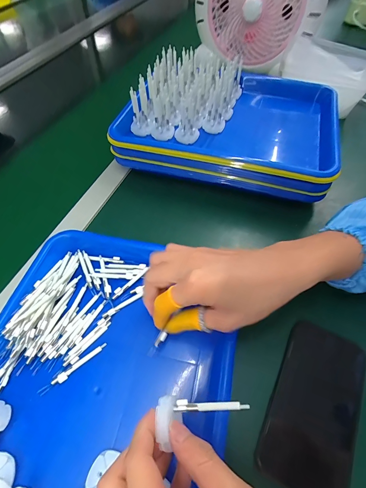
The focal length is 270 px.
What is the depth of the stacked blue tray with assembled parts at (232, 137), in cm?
42.4
